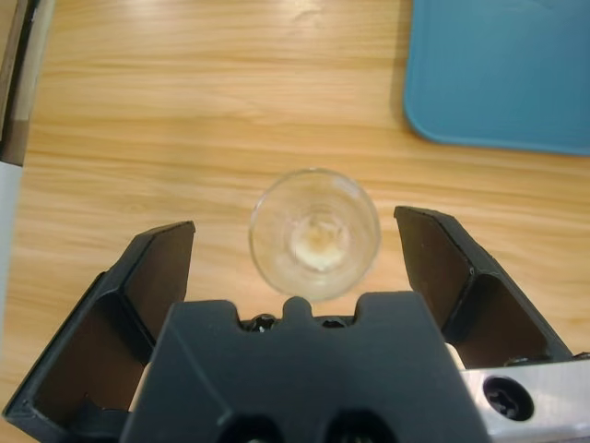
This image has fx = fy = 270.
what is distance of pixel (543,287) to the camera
around 8.0 inches

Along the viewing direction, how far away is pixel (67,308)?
around 10.5 inches

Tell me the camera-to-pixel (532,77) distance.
around 8.2 inches

